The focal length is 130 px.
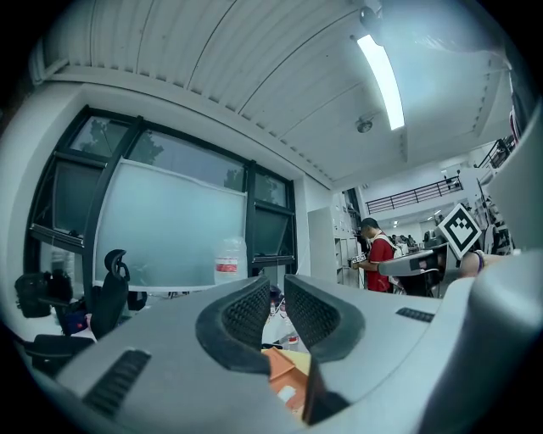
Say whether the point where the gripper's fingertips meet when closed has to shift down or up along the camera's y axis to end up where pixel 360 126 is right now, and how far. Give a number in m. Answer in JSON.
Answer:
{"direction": "up", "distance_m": 1.071}

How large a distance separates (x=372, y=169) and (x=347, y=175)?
585 mm

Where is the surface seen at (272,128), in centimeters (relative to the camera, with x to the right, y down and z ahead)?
(0.2, -126.2, 164.7)

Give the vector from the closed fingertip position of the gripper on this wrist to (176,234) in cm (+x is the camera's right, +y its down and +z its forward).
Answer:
(-97.5, 13.9, 99.0)

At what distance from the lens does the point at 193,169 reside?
4.474 feet

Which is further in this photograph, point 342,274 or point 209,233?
point 342,274

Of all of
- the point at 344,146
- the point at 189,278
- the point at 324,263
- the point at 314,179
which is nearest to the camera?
the point at 189,278

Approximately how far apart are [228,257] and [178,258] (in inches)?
25.79

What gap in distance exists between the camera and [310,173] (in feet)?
8.011

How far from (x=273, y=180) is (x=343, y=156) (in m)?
1.435

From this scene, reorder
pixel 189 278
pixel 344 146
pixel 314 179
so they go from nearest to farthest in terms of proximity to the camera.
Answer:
pixel 189 278 → pixel 344 146 → pixel 314 179

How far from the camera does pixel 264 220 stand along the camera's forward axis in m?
1.924

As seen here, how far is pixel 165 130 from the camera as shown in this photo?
1.096m

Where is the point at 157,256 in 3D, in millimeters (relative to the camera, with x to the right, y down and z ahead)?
(-1086, 389, 936)

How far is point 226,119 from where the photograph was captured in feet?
4.297

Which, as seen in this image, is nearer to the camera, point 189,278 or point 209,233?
point 189,278

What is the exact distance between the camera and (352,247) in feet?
5.772

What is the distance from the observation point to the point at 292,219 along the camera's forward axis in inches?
88.72

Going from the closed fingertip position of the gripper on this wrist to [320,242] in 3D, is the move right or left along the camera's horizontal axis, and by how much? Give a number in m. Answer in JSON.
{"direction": "right", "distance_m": 0.705}

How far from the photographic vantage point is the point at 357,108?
1192 millimetres

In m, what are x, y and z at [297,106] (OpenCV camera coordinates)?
(0.308, -1.359, 1.296)

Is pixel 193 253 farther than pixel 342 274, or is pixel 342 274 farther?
pixel 342 274

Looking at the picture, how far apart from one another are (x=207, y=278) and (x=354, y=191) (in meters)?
8.434

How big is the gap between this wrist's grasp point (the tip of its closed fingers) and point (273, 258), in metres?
1.765

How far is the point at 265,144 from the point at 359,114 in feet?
4.560

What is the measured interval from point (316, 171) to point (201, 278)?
2.711 meters

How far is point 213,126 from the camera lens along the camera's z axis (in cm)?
124.9
